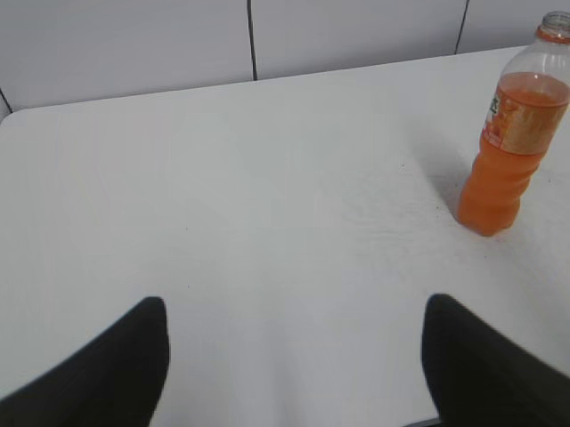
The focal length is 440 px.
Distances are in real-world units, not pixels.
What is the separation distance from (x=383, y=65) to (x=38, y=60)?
553mm

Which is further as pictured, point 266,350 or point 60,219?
point 60,219

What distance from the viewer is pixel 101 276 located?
17.68 inches

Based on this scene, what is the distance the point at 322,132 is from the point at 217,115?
0.17 meters

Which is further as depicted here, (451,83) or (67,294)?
(451,83)

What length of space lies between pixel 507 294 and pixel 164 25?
0.60 m

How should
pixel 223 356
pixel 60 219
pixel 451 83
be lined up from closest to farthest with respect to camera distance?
pixel 223 356 < pixel 60 219 < pixel 451 83

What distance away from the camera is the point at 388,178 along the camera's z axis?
544mm

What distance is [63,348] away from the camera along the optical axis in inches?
15.44

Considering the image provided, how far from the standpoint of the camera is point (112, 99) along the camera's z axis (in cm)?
71.2

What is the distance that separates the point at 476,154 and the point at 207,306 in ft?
1.28

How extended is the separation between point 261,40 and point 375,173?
0.33 m

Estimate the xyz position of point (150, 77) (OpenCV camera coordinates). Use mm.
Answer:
(-223, -200, 727)

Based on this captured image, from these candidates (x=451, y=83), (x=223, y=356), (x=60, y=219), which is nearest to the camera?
(x=223, y=356)

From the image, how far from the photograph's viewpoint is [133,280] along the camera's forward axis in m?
0.44

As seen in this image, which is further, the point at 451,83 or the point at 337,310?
the point at 451,83

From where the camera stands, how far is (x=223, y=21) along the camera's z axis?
69.7 centimetres

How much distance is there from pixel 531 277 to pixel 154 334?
426mm

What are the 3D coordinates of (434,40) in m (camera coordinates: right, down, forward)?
(0.270, -0.287, 0.799)

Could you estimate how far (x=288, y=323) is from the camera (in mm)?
403

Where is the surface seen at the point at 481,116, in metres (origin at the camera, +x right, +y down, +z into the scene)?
(0.283, -0.120, 0.637)

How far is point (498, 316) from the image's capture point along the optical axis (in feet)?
1.32

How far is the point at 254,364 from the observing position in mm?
376
